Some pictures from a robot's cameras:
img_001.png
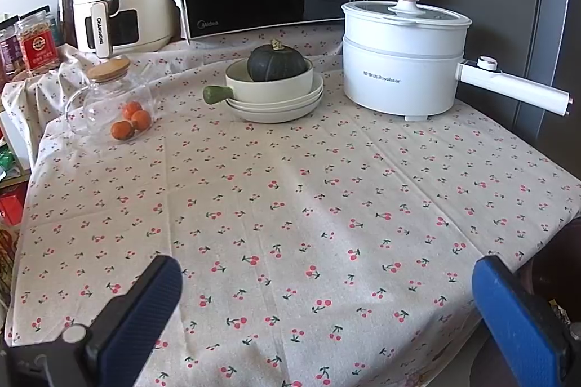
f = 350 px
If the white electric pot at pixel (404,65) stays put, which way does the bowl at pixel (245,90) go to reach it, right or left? right
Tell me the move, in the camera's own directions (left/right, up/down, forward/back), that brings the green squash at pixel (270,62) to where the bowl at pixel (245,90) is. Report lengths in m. left 0.038 m, down 0.050 m, back 0.013 m
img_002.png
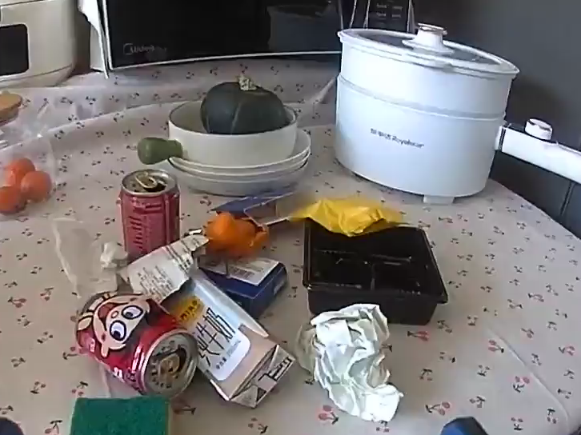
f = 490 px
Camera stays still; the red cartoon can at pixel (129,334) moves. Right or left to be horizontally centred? right
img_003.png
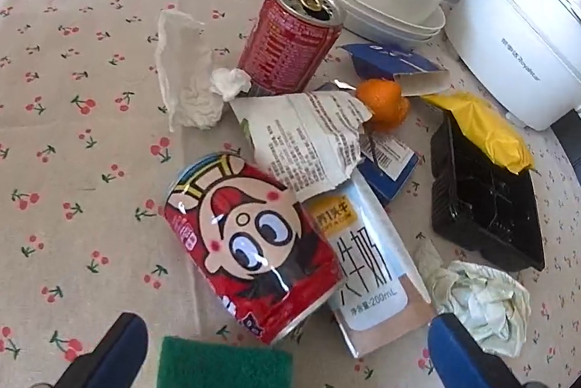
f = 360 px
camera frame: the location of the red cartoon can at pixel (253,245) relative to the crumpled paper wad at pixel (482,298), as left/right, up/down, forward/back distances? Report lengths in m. left 0.120 m, up 0.033 m, back 0.028 m
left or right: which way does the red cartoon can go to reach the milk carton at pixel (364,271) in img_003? right
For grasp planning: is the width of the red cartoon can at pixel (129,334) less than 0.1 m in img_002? yes
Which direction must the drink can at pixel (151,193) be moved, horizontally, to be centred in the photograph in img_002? right
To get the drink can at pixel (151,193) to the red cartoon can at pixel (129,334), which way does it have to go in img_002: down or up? down
